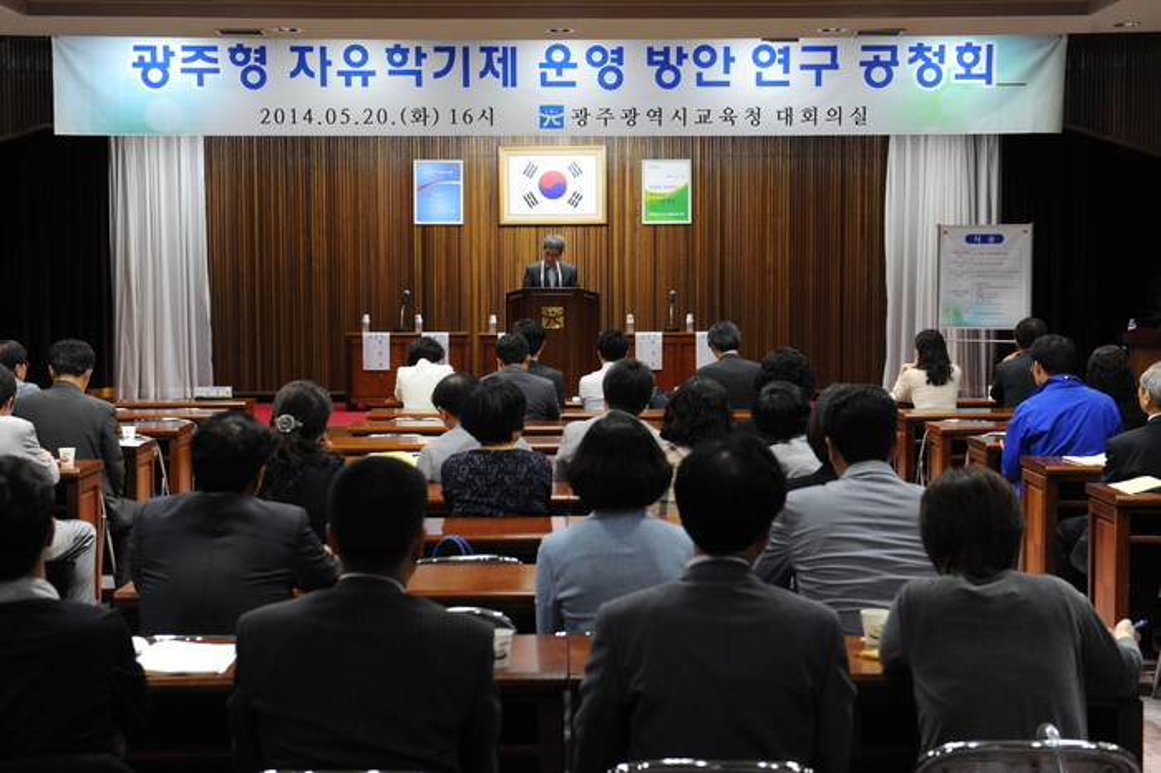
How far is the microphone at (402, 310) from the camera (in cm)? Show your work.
Edge pixels: (408, 289), (401, 331)
Actual span parallel to the image plane ≈ 41.3 cm
Apparent span = √((408 - 401)² + (331 - 289)²) = 43 px
Focal length ≈ 1870 px
Depth = focal length × actual span / apparent span = 1870 × 41.3 / 43 = 1796.1 cm
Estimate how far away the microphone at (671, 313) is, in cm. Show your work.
Edge pixels: (676, 290), (671, 331)
Actual span parallel to the image plane ≈ 39.9 cm
Apparent span = √((676 - 671)² + (331 - 290)²) = 41 px
Depth = focal length × actual span / apparent span = 1870 × 39.9 / 41 = 1819.8 cm
